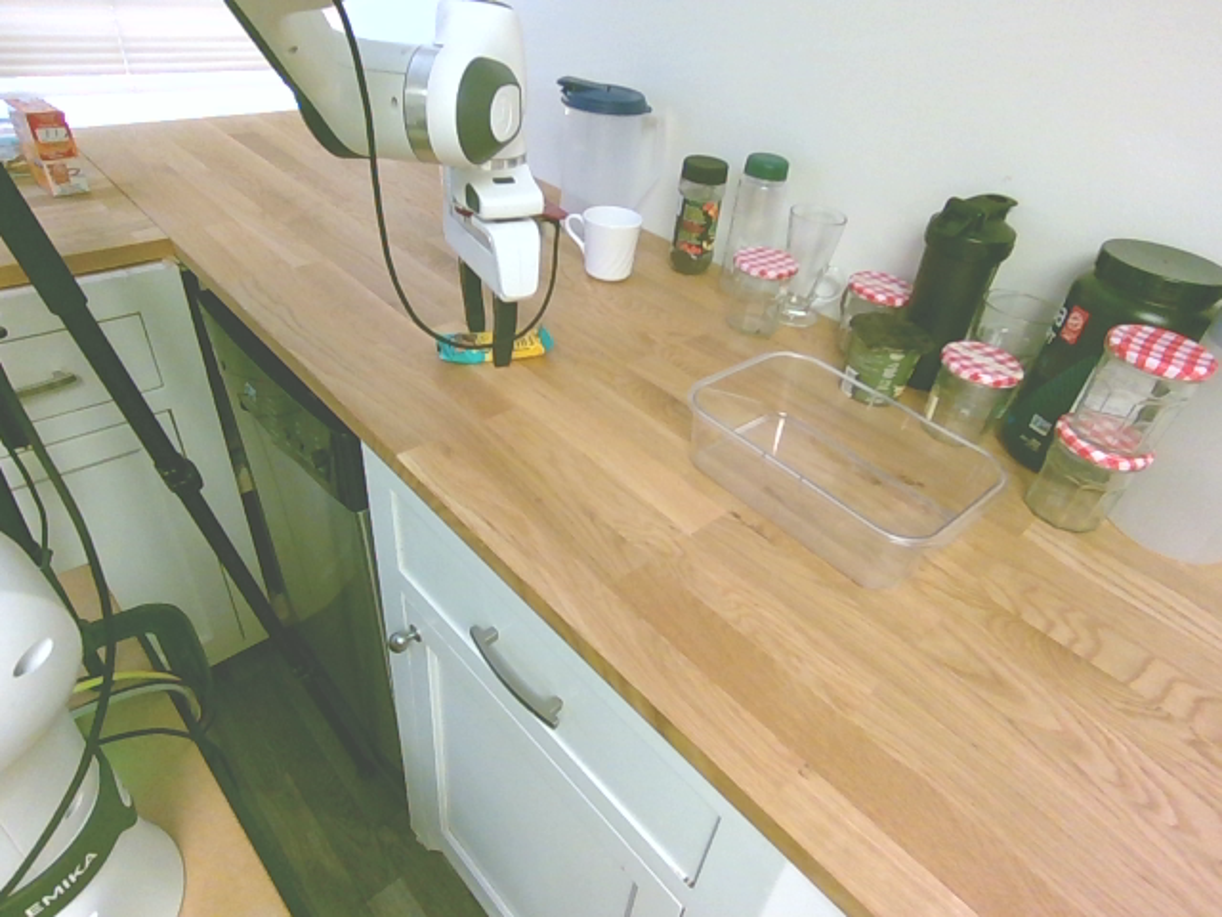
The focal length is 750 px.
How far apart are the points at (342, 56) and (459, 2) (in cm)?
11.5
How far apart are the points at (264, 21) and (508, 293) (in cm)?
29.6
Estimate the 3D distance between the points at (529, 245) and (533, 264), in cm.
1.9
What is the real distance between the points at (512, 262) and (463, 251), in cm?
12.9
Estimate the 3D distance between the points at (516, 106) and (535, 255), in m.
0.132
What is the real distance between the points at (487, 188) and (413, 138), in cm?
9.5
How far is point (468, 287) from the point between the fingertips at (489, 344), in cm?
6.9
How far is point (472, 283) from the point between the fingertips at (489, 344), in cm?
7.2
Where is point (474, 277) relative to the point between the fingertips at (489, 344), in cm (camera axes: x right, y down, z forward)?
-1.6, -7.5, -1.0
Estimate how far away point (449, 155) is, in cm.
63.8
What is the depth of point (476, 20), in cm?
64.2
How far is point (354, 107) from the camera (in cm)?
62.1
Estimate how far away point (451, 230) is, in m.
0.848
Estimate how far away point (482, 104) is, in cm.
61.3
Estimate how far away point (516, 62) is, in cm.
68.7
